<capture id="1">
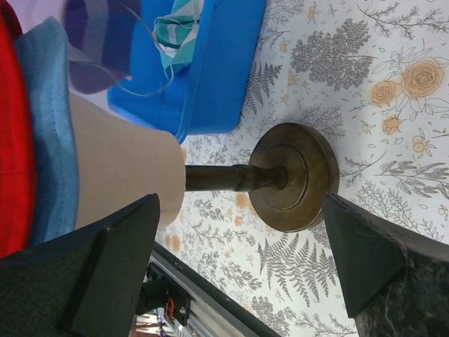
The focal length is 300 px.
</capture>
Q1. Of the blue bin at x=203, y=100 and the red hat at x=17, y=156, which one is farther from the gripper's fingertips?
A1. blue bin

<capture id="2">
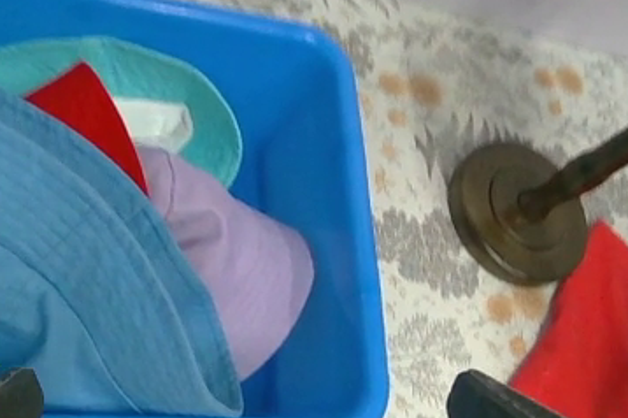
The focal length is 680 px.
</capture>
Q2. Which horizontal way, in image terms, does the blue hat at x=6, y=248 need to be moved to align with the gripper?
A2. right

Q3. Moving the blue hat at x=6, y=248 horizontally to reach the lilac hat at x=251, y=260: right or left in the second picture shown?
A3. right

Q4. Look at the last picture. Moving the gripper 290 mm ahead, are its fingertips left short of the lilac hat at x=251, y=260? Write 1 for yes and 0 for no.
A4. 0

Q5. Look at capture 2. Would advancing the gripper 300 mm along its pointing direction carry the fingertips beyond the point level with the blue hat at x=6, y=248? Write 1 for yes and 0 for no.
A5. 1

